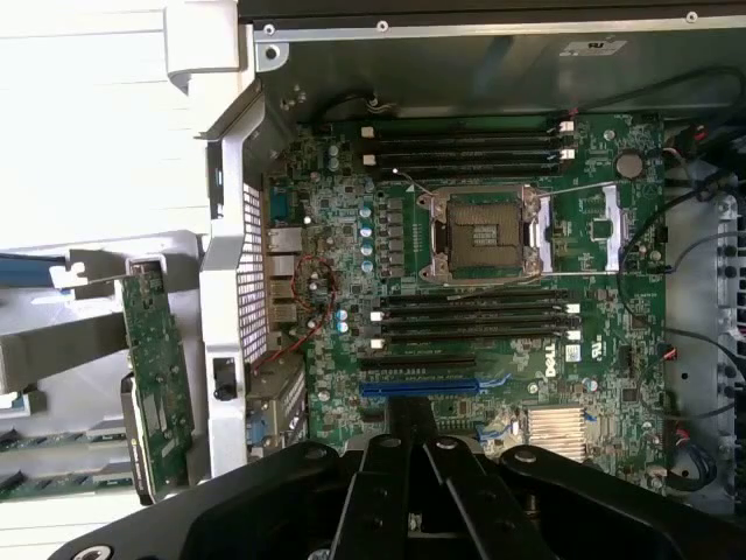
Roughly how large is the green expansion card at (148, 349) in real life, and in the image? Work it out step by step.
Real size ≈ 15.8 cm
Endpoints: (136, 265), (168, 486)
Size in pixels = √((168 − 136)² + (486 − 265)²) = 223 px
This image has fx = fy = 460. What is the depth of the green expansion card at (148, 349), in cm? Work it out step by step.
Depth = focal length × real size / size in pixels = 460 × 15.8 / 223 = 32.6 cm
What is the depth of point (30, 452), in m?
0.38
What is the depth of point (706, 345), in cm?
36.1
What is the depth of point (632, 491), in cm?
8.8
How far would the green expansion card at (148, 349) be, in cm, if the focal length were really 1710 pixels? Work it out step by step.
Depth = focal length × real size / size in pixels = 1710 × 15.8 / 223 = 121.2 cm
